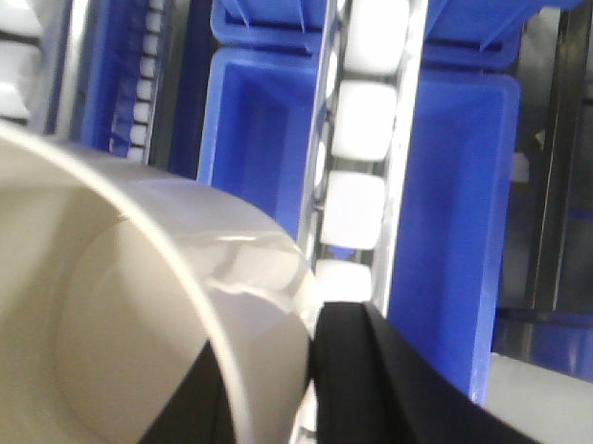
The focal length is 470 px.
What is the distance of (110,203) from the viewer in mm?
161

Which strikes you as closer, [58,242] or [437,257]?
[58,242]

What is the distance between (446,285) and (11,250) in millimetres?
603

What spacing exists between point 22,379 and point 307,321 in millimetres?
98

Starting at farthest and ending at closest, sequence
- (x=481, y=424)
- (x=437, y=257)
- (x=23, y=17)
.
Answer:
(x=437, y=257), (x=23, y=17), (x=481, y=424)

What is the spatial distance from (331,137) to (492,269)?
1.278ft

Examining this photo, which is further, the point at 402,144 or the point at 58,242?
the point at 402,144

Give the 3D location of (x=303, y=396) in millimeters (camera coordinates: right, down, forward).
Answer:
(1, 38, 105)

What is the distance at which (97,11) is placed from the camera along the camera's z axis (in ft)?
0.654

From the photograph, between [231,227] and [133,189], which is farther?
[231,227]

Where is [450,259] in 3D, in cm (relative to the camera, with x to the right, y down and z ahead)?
(21.2, 5.2, 65.7)

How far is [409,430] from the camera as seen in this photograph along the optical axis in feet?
0.233

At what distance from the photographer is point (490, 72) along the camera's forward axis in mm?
518

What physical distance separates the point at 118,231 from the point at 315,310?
79 millimetres

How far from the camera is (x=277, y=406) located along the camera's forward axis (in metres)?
0.090

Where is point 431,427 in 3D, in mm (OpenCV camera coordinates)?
(20, 30, 71)

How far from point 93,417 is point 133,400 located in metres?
0.015

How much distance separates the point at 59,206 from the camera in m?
0.144

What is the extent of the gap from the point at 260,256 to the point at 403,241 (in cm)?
61.7

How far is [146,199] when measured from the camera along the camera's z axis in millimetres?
84

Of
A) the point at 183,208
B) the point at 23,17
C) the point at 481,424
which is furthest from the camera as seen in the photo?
the point at 23,17

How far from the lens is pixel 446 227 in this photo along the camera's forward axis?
2.277ft

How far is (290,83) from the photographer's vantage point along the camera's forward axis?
0.586 metres
